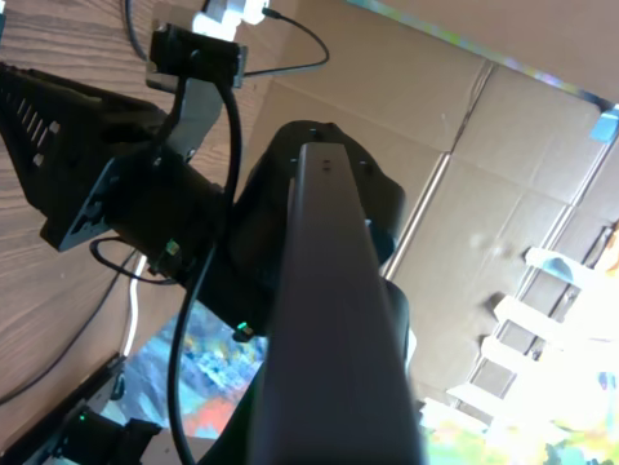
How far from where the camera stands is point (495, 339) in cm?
106.5

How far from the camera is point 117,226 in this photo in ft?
0.747

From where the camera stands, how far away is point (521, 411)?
3.624ft

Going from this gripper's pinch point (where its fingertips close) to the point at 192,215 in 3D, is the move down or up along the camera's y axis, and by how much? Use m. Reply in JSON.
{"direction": "up", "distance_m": 0.043}

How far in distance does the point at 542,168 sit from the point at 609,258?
0.271 meters

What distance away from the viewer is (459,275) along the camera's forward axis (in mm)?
1036

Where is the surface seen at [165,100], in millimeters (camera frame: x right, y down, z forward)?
(-176, -162, 507)

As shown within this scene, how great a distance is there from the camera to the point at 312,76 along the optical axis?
0.961 metres

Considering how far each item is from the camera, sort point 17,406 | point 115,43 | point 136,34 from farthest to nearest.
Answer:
point 17,406 → point 136,34 → point 115,43

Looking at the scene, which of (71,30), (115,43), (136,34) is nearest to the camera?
(71,30)

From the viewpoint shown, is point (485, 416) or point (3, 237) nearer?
point (3, 237)

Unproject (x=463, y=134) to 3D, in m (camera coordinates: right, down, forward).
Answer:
(0.349, -0.221, 0.960)

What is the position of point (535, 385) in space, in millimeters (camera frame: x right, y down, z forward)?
(579, 392, 1084)

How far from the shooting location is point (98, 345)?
611 mm

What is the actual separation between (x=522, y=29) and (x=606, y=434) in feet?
3.380

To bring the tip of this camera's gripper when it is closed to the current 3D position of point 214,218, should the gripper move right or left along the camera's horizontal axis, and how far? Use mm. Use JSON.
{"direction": "left", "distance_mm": 46}

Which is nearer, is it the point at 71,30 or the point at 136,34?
the point at 71,30

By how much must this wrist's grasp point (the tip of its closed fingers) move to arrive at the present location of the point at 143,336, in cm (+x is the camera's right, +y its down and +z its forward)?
(-32.2, 17.0, 71.6)

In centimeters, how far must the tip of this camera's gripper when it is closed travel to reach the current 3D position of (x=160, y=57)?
16.5

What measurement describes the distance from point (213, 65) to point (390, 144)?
829mm

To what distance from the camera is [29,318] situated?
40.9 cm

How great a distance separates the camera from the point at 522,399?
1.097 metres

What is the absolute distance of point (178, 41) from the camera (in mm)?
191

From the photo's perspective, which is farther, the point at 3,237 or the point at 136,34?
the point at 136,34

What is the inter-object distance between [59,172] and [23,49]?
13.6 cm

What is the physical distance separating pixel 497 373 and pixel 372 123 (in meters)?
0.711

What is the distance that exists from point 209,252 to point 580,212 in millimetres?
1018
